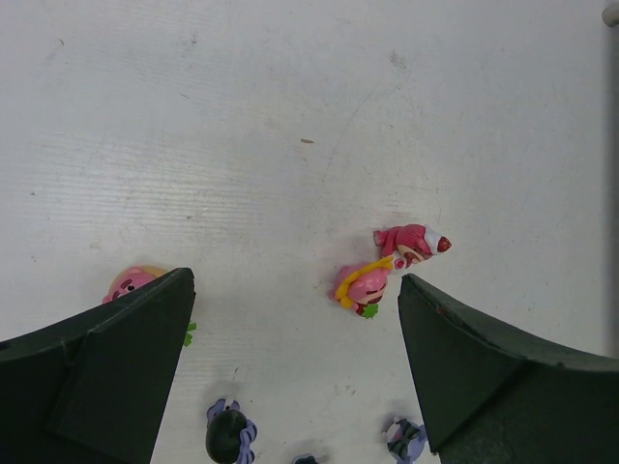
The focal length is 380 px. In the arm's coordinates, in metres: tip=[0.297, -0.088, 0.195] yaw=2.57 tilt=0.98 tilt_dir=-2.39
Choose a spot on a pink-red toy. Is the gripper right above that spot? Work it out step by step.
Pink-red toy: pixel (416, 242)
Spot straight below the gripper: (229, 266)
Offset right in the image: about 0.149 m
Offset up in the image: about 0.022 m
Image right, in the arm's axes = (cos(yaw), sin(yaw)) = (cos(2.57), sin(2.57)) = (-0.841, 0.541)
Image up, in the arm's axes = (-sin(yaw), cos(yaw)) = (-0.541, -0.841)
Move = offset right * image right + offset up * image up = 0.149 * (-0.841, 0.541) + 0.022 * (-0.541, -0.841) = (-0.137, 0.062) m
Goal = tip + move = (0.297, -0.088) + (-0.137, 0.062) = (0.160, -0.026) m
Distance to move = sqrt((-0.137)^2 + 0.062^2) = 0.150 m
Lined up (within 0.02 m)? 0.150 >= 0.02, so no
